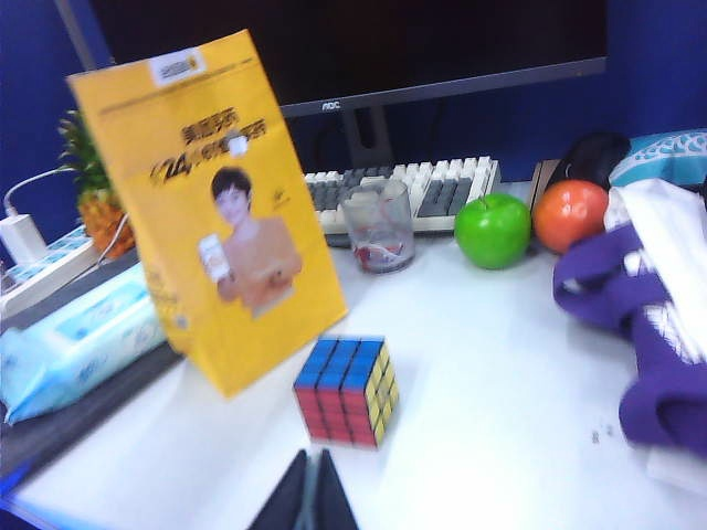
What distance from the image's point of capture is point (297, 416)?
0.424 metres

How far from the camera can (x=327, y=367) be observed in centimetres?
38.0

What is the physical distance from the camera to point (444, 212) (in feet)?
2.038

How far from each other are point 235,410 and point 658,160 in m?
0.512

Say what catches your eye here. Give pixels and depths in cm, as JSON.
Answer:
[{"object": "white table", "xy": [497, 377], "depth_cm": 41.6}]

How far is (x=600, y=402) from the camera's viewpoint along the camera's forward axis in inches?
14.65

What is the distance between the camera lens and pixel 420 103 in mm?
727

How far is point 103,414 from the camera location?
469mm

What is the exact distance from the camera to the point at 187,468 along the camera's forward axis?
40.1 cm

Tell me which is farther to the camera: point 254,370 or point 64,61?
point 64,61

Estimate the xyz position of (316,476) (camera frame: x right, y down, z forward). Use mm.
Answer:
(-7, 36, 85)

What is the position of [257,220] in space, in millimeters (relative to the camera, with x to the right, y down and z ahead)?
(-89, -38, 440)

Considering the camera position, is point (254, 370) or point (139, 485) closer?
point (139, 485)

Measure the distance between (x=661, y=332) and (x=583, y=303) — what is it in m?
0.074

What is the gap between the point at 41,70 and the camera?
0.826 meters

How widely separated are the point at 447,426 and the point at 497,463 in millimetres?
47

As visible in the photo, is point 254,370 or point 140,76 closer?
point 140,76

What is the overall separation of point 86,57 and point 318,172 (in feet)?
1.529
